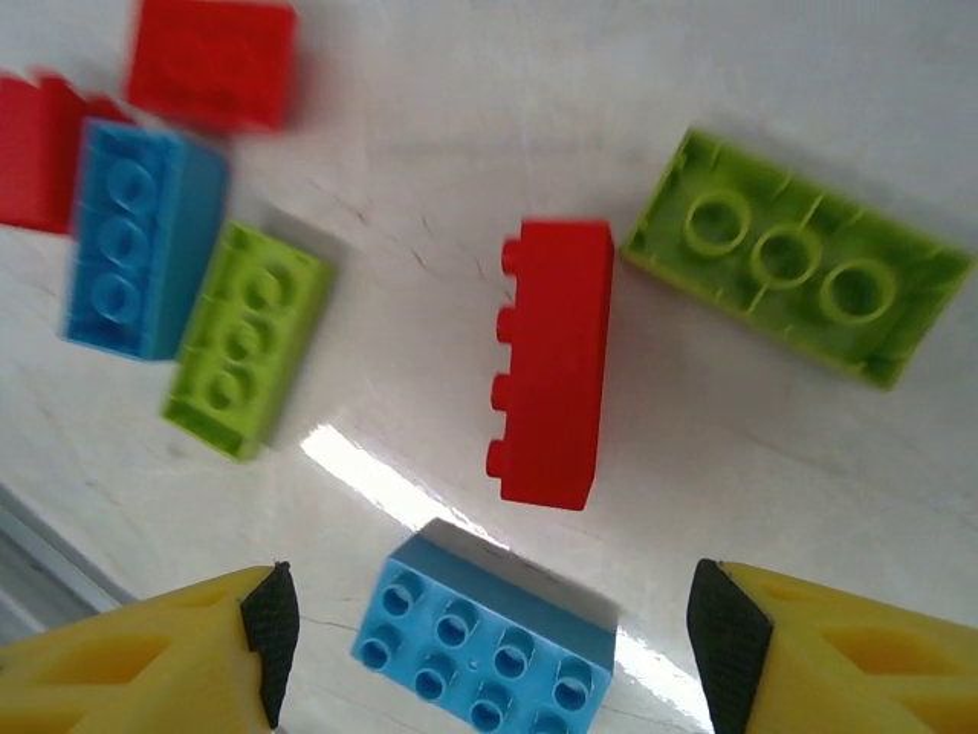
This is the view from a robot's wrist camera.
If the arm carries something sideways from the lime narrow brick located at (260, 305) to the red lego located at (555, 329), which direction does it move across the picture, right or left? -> right
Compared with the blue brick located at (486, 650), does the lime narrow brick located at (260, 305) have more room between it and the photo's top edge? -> no
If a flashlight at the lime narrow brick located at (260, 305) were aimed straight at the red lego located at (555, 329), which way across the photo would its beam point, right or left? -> right
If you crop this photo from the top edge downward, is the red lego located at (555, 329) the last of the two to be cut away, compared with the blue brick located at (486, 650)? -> no
